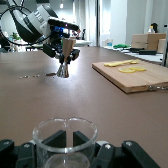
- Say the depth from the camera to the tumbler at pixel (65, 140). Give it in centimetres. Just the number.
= 13.2
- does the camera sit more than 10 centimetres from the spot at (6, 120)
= yes
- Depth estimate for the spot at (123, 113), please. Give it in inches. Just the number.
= 10.4
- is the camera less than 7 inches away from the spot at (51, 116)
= no
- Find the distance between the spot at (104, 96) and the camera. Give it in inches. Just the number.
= 13.4
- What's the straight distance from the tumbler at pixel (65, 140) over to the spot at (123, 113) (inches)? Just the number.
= 6.4
